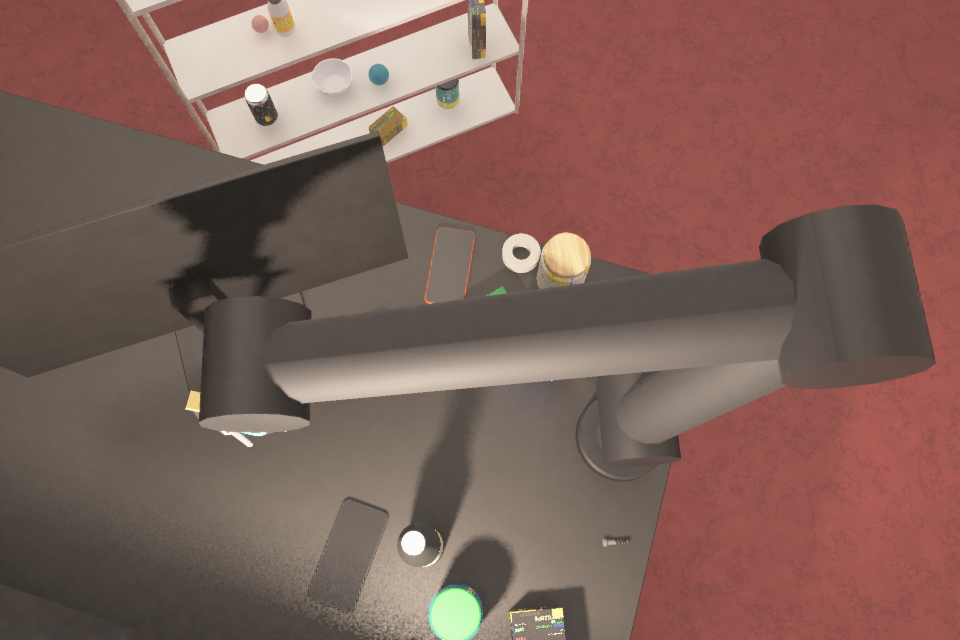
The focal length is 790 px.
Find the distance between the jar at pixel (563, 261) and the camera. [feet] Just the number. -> 4.1
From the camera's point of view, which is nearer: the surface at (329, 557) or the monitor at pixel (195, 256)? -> monitor at pixel (195, 256)
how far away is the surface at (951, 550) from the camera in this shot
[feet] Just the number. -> 7.0
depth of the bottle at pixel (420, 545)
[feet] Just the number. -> 3.3
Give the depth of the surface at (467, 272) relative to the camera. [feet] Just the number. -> 4.5
